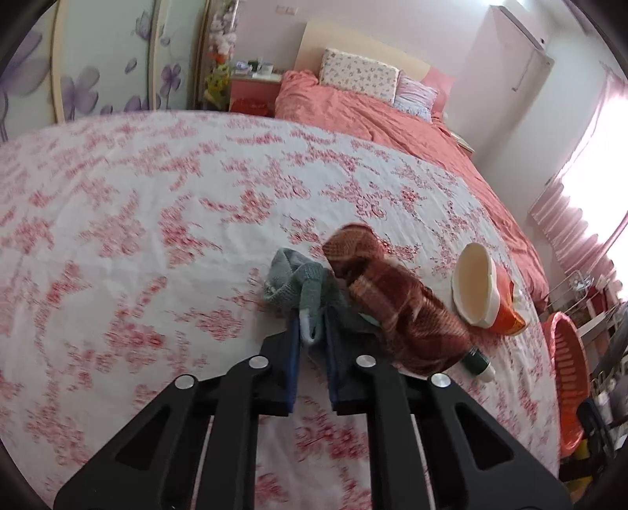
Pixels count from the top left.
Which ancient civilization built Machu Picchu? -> The Inca built Machu Picchu in the 15th century.
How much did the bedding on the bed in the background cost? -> The photo can't tell me what the bedding cost.
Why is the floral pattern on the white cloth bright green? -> The floral pattern is actually pinkish red, not green.
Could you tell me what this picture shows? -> A black gripper reaches over a surface covered with a floral cloth, where some crumpled fabric items and a white and orange cup-like object lie, with a bed and a curtained window behind.
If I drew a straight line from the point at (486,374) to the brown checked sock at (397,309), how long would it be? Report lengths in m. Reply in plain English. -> The estimated distance from the brown checked sock at (397,309) to the point at (486,374) is 0.123 m.
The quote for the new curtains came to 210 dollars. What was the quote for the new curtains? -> 210 dollars
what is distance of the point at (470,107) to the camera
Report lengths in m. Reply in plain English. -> The scene depth at the point at (470,107) is 1.909 m.
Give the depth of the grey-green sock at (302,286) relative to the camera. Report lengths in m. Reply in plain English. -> The scene depth at the grey-green sock at (302,286) is 0.128 m.
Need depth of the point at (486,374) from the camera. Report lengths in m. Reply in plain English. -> The z-distance from the camera to the point at (486,374) is 0.134 m.
